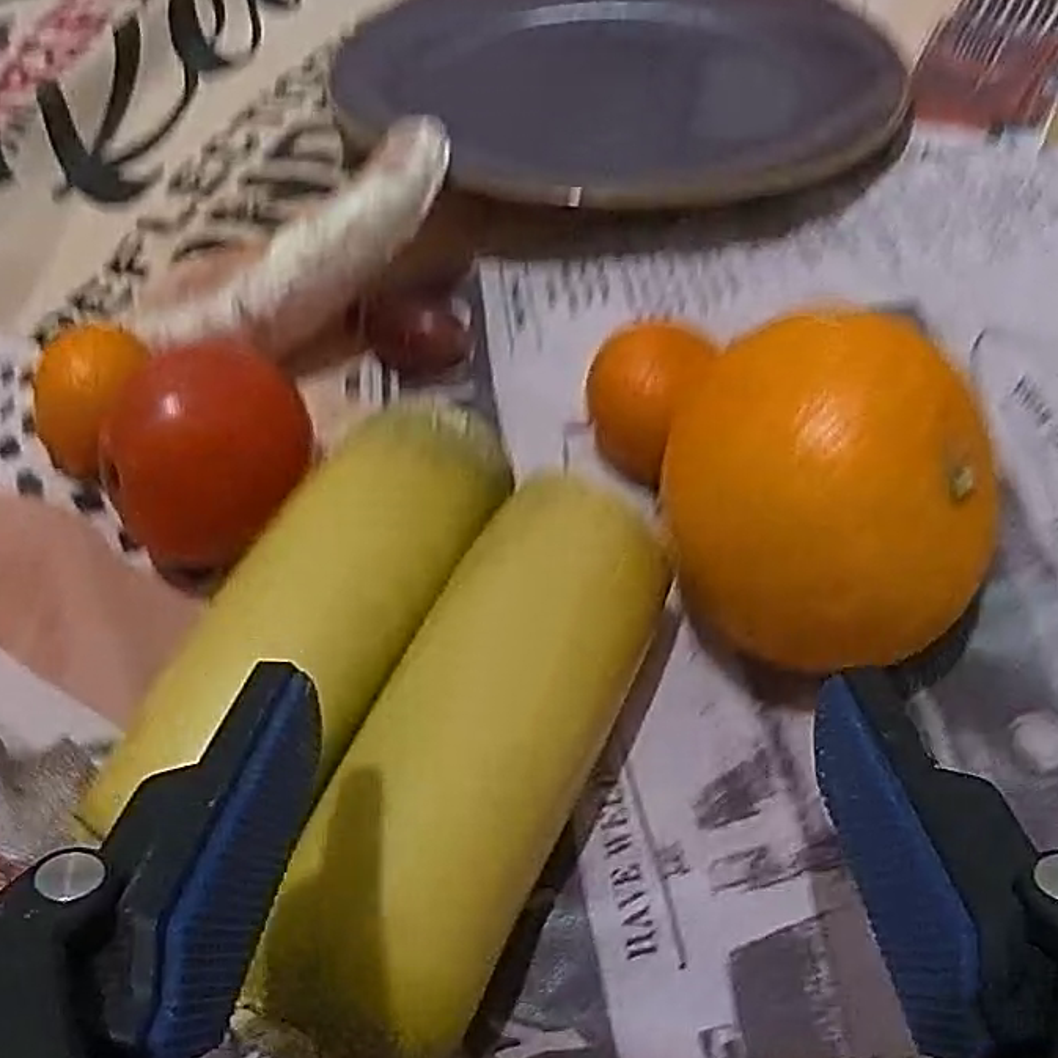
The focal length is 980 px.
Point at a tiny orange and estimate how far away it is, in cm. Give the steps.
Position in the image: (646, 395)
Opposite edges: (607, 460), (669, 319)
Span in pixels = √((669 − 607)² + (460 − 319)²) = 154 px
Actual span ≈ 3.3 cm
Depth = focal length × actual span / span in pixels = 980 × 3.3 / 154 = 21.0 cm
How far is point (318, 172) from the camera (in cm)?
30.3
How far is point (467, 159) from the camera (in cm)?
26.7
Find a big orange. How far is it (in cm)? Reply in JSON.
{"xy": [827, 494], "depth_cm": 15.3}
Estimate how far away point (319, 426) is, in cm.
23.4
